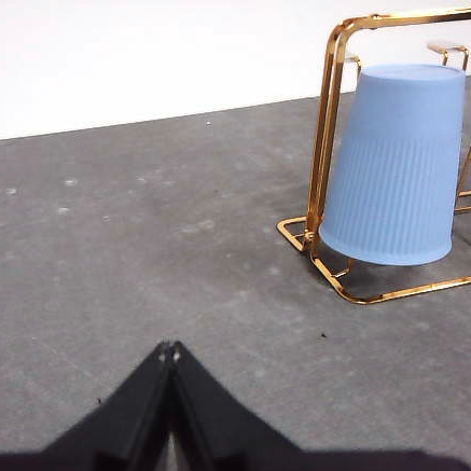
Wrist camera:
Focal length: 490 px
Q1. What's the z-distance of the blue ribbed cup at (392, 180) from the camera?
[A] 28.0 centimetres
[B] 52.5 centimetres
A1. A

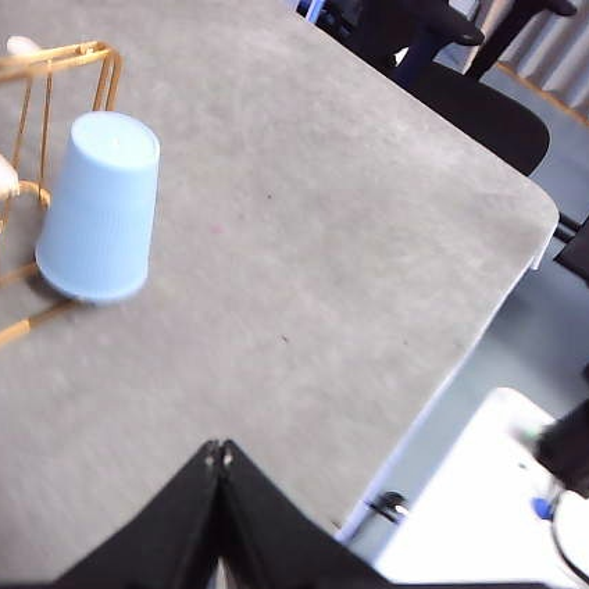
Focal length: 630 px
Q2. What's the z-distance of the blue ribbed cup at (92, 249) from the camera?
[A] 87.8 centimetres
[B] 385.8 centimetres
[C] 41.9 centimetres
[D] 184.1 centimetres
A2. C

